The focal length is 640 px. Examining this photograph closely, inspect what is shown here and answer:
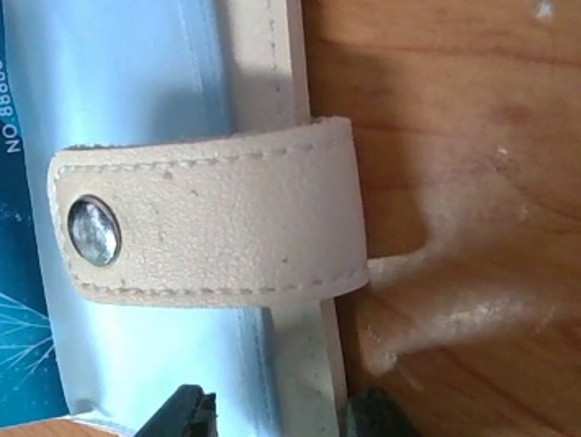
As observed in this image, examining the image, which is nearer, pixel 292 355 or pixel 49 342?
pixel 292 355

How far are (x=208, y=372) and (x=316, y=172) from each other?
46 mm

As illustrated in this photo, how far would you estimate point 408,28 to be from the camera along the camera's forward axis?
0.08 m

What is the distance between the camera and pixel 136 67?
0.10m

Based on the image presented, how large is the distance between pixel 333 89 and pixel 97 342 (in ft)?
0.23

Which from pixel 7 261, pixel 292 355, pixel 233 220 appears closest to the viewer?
pixel 233 220

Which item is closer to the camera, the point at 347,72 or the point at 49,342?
the point at 347,72

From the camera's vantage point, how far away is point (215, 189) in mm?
77

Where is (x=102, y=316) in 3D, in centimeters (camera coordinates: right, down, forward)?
(-3.5, 1.8, 12.0)

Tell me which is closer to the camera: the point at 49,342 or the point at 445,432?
the point at 445,432

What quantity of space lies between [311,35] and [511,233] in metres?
0.04

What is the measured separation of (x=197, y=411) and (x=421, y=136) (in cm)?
4.6

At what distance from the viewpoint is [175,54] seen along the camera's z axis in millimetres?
94

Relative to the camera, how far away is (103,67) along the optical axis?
103 mm

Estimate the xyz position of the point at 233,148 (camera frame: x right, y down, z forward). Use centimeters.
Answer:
(-0.7, -0.8, 7.5)

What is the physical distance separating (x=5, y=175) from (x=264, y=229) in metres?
0.07

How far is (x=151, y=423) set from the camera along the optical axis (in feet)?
0.26

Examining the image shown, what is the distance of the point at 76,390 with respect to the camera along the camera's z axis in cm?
12.9

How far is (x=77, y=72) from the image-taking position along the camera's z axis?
10.7 centimetres

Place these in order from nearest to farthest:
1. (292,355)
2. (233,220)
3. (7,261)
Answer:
1. (233,220)
2. (292,355)
3. (7,261)

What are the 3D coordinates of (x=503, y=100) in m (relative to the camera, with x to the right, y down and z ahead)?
(0.025, -0.014, 0.075)

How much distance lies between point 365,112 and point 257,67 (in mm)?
16

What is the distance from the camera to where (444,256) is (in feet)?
0.28
